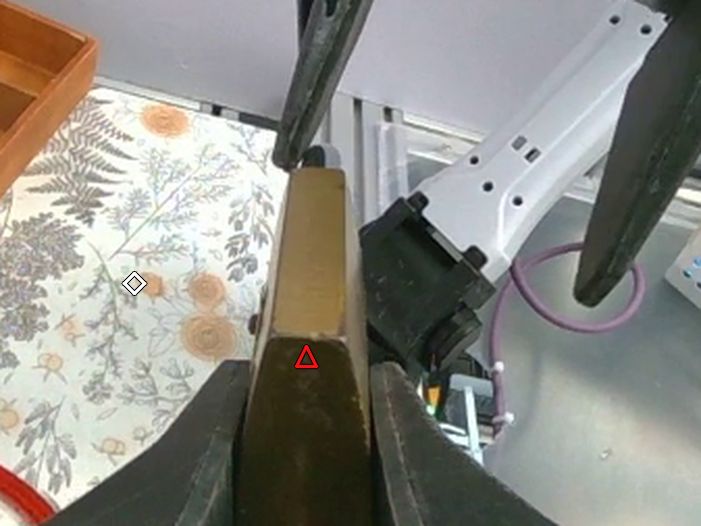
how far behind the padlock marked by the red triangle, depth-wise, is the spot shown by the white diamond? About 50.6 cm further away.
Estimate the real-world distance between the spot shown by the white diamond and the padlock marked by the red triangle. Around 52.6 cm, point to point.
